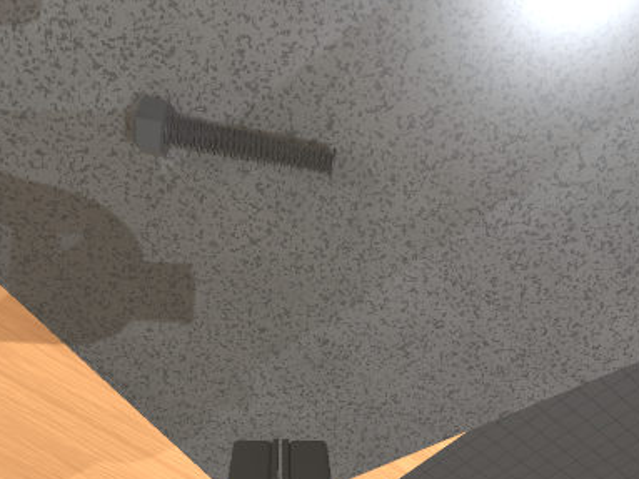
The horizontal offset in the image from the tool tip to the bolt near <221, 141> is 2 cm left.
